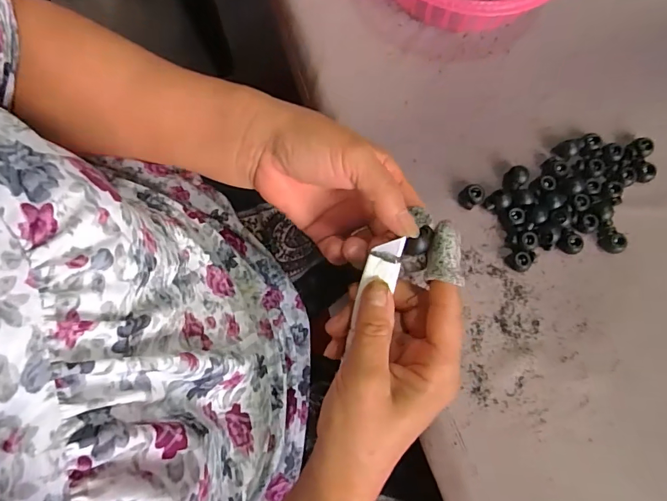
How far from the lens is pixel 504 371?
296 millimetres

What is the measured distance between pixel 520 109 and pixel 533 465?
267mm

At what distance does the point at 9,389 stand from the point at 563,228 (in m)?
0.33

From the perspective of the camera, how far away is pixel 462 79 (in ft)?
1.15

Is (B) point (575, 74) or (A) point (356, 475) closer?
(A) point (356, 475)

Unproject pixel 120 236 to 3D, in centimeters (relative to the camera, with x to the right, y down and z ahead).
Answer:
(-9.7, -0.6, 19.2)

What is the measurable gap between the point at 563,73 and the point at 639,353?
0.23 meters

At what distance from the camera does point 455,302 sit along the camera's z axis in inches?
9.49

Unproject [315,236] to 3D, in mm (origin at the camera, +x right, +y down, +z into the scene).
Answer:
(-13, -10, 298)

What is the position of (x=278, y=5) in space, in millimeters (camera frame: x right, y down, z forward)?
(-50, -223, 384)

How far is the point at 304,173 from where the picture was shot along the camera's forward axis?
9.98 inches

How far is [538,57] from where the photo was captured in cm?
36.1

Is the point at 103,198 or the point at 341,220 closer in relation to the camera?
the point at 103,198

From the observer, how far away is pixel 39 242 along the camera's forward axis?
166 mm

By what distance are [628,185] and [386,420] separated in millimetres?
259

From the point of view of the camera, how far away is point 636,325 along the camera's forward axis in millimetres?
304

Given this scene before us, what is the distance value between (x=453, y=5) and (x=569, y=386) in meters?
0.28

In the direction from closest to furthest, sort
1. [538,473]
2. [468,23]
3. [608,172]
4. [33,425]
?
[33,425]
[538,473]
[608,172]
[468,23]

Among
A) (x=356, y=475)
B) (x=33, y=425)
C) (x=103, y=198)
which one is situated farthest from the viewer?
(x=356, y=475)

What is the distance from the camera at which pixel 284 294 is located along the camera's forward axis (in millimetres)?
398

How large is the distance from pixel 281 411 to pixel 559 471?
20.2 cm

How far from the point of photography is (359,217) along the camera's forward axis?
29.2 cm
